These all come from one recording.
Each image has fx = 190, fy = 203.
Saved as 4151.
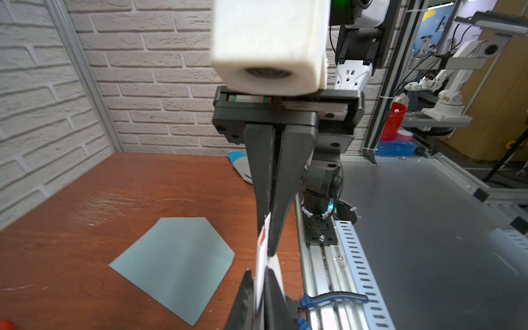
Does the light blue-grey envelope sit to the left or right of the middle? left
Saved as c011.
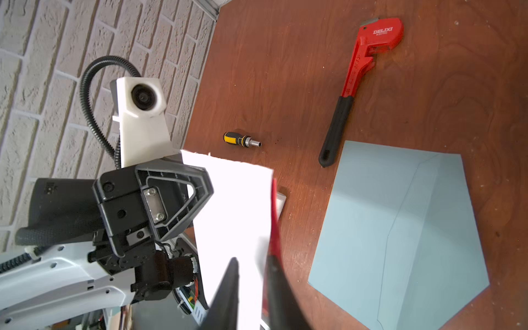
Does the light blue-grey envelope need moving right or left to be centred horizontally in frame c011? left
